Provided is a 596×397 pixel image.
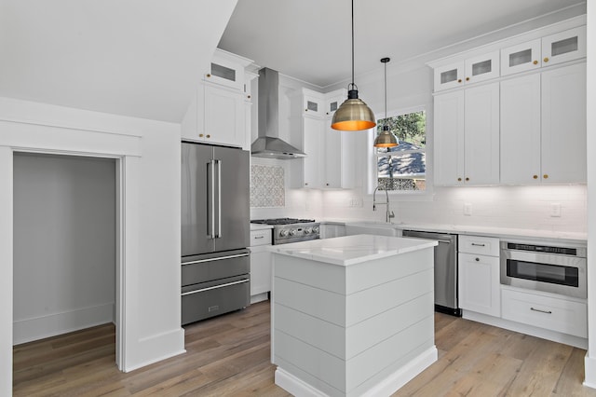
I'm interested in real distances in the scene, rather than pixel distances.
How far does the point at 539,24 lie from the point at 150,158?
4001mm

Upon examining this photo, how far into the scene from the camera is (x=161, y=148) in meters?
2.80

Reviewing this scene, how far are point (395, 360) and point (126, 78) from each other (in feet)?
8.51

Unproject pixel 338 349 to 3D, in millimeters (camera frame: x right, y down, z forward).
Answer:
(231, 858, 2031)

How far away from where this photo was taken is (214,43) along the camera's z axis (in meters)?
2.44

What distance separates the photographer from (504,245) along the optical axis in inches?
134

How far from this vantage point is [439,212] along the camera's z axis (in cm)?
441

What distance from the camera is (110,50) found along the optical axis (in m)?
2.18

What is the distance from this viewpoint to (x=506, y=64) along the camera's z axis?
3.57 meters

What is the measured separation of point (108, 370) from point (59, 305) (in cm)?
113

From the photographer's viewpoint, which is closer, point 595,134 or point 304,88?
point 595,134

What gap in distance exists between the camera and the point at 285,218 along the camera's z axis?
511 centimetres

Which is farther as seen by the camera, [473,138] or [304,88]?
[304,88]

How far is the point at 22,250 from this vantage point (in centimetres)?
313

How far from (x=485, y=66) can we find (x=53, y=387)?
466 centimetres

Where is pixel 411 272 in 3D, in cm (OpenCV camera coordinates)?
(80, 52, 252)

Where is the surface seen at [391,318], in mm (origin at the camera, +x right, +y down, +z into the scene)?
(612, 783, 2328)

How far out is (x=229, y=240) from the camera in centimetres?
374

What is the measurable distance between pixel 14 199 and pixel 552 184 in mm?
4926

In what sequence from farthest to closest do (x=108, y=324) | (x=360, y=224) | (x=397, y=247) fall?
(x=360, y=224) → (x=108, y=324) → (x=397, y=247)

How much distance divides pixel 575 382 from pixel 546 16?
11.0ft

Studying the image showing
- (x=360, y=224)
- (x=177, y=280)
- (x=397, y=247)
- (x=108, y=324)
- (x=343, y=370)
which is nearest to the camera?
(x=343, y=370)

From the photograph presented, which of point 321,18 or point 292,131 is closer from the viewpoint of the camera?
point 321,18
